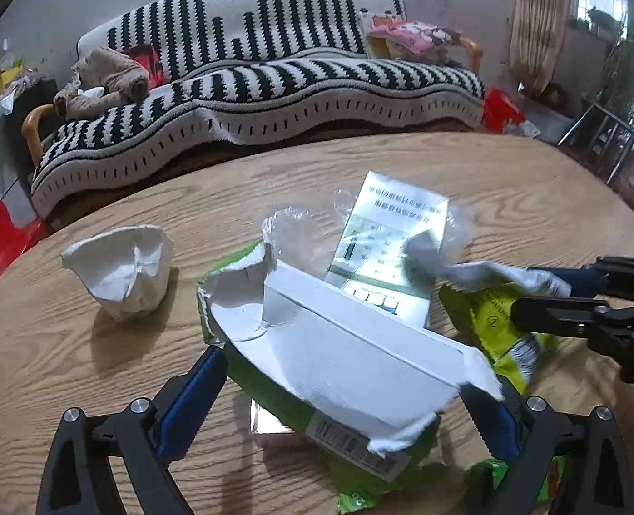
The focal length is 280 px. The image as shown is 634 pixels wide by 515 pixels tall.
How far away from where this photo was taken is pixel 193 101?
59.9 cm

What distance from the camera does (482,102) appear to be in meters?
0.848

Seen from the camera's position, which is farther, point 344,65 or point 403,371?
point 344,65

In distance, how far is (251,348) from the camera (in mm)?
105

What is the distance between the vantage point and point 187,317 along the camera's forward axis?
0.582 feet

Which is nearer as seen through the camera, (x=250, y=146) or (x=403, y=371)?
(x=403, y=371)

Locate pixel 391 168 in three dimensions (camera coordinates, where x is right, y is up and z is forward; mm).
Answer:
(85, 105, 306)

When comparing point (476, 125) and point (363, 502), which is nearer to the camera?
point (363, 502)

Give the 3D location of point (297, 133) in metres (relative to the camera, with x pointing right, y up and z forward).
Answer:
(-0.058, 0.351, 0.738)

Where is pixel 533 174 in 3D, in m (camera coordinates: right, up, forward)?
(0.331, 0.134, 0.322)

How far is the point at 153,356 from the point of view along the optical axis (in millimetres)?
156

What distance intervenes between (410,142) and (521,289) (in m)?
0.307

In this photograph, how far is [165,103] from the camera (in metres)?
0.593

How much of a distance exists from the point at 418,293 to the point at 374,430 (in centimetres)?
7.4

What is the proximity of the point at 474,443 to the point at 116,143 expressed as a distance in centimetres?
87.7

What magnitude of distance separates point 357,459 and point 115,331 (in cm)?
19.0

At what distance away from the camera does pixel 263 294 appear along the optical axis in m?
0.121

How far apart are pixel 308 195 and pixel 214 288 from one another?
17.0 cm

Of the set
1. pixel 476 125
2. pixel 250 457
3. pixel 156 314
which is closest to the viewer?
pixel 250 457

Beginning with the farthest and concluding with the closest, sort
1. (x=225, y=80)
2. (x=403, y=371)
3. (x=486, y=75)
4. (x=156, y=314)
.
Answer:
(x=486, y=75)
(x=225, y=80)
(x=156, y=314)
(x=403, y=371)

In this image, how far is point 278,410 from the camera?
0.330 ft

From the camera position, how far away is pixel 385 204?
0.523 ft

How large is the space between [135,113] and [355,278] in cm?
79.4
